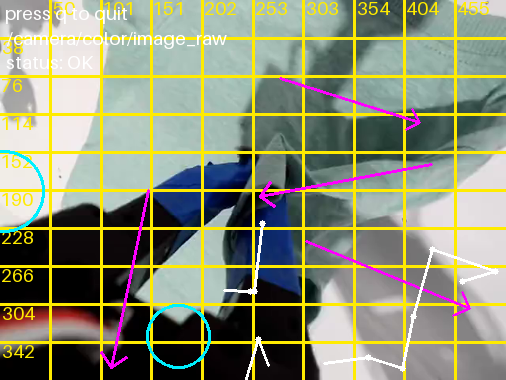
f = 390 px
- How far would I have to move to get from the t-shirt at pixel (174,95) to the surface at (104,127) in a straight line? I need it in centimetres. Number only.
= 9
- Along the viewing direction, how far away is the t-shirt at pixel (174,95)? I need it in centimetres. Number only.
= 27
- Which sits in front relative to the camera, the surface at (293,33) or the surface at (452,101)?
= surface at (452,101)
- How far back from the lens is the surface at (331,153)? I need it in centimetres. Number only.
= 21
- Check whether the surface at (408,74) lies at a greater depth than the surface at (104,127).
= no
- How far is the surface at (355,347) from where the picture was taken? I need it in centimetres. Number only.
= 25
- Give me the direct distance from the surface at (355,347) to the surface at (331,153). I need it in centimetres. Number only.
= 13
